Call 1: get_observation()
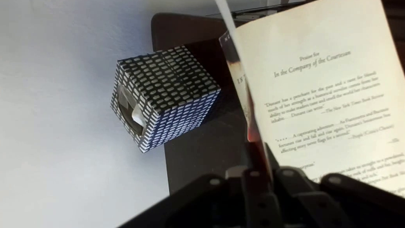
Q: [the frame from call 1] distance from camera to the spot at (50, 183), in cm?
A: 79.2 cm.
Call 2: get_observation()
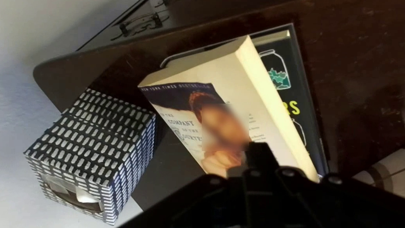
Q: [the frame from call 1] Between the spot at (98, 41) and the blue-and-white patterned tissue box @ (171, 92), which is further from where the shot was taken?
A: The spot at (98, 41).
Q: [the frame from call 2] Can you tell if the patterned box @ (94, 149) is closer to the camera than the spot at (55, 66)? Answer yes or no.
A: Yes.
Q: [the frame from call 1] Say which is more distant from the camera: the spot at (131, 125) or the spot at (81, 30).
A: The spot at (81, 30).
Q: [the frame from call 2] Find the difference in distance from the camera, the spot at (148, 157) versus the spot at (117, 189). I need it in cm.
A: 10.1 cm.
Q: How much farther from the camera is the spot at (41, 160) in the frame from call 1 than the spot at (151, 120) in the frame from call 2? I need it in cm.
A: 34.2 cm.
